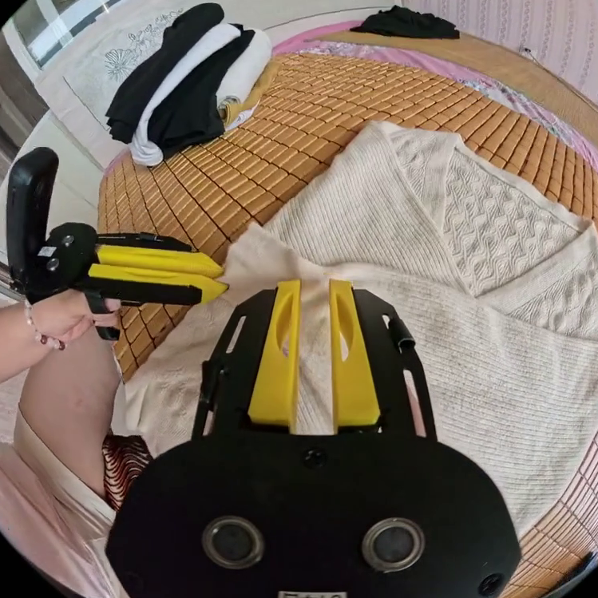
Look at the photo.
Q: Which is nearer in depth, point (337, 262) or point (236, 97)?
A: point (337, 262)
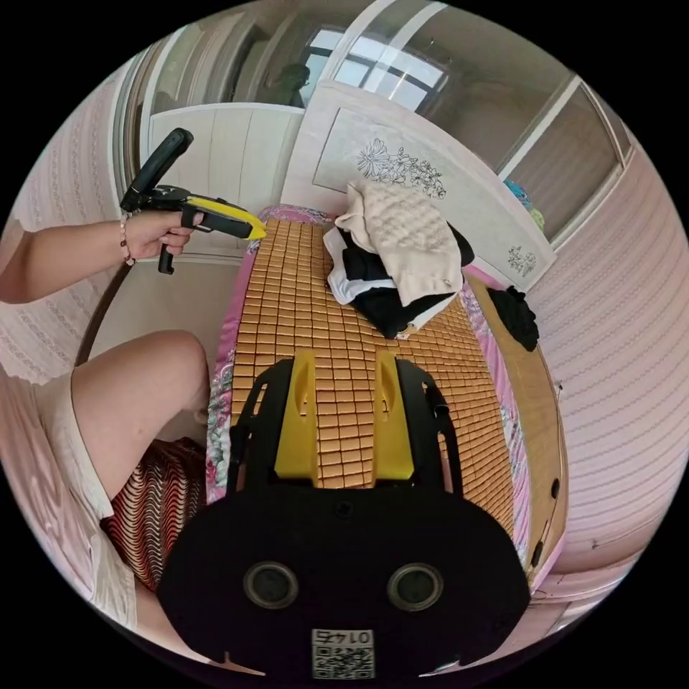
Q: Which is nearer in depth, point (240, 189) or point (183, 261)?
A: point (240, 189)
